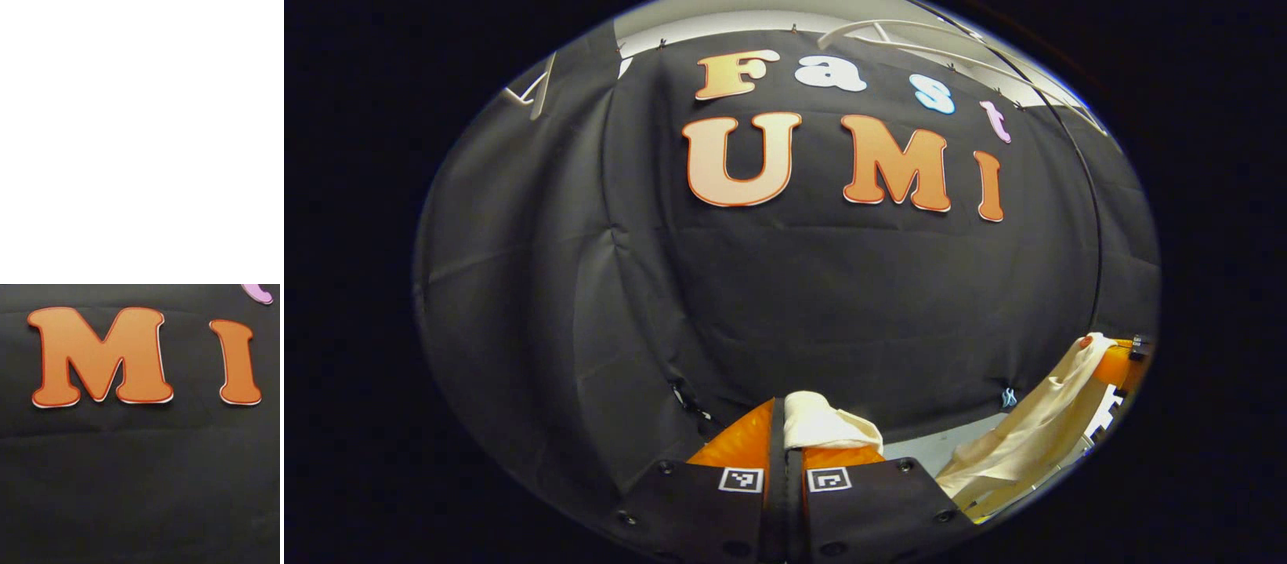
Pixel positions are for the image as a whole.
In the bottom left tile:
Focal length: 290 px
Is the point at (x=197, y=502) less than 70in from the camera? Yes.
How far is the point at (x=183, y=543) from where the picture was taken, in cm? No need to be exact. 73cm, roughly.
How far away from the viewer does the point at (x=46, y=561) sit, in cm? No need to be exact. 65cm or so.
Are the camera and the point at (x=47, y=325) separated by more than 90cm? No.
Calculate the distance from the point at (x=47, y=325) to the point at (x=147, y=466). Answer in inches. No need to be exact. I'd say 20in.
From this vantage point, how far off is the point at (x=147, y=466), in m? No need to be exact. I'd estimate 0.72m.
